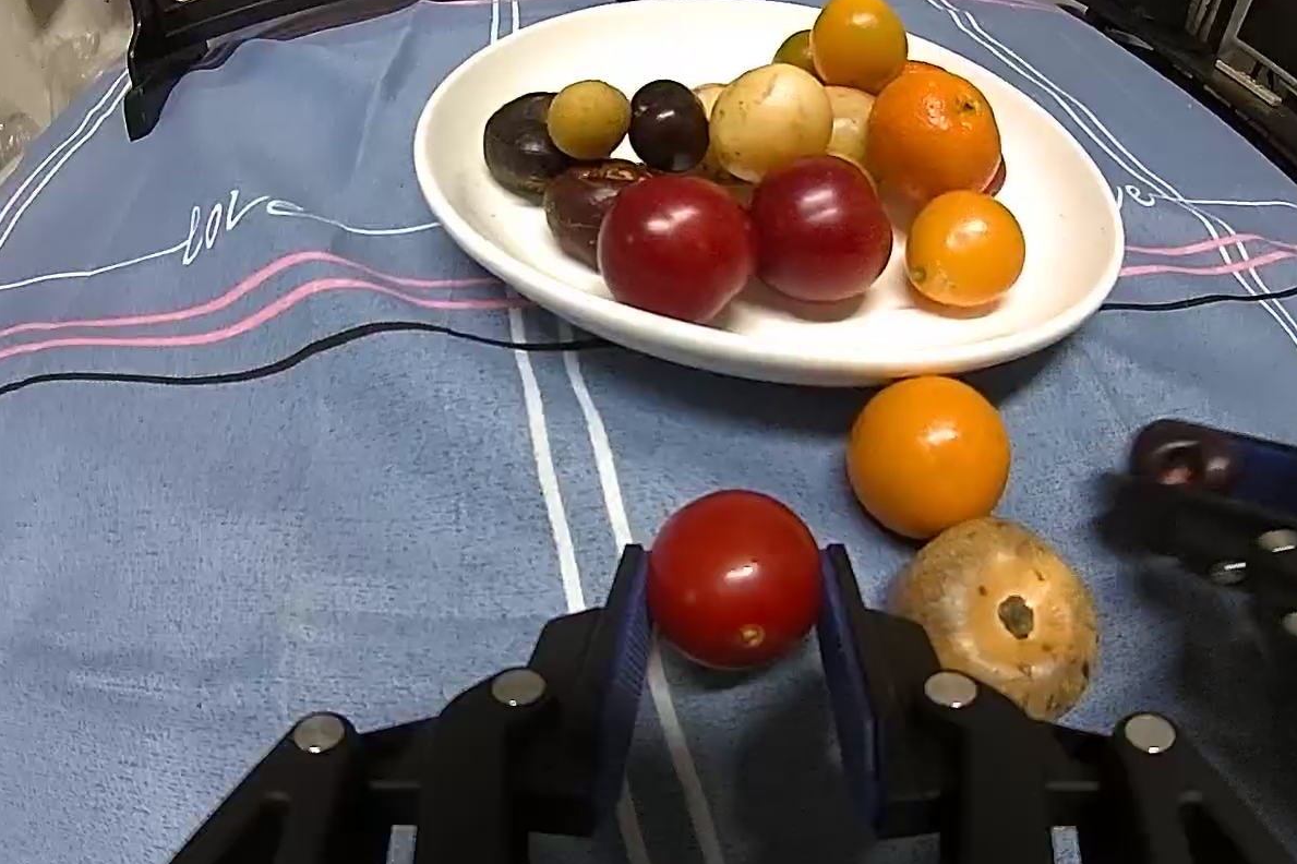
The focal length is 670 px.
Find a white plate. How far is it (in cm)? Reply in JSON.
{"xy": [661, 46], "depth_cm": 28.8}
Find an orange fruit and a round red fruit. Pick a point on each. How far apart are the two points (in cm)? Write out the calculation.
Orange fruit: pixel (927, 450), depth: about 13.5 cm
Round red fruit: pixel (733, 567), depth: about 10.4 cm
Gap across the image: about 4.3 cm
Depth gap = 13.5 - 10.4 = 3.1 cm
Straight-line distance = sqrt(gap across the image^2 + depth gap^2) = sqrt(4.3^2 + 3.1^2) = 5.3 cm
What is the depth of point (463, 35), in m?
0.335
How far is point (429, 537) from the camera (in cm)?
13.8
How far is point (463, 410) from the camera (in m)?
0.155
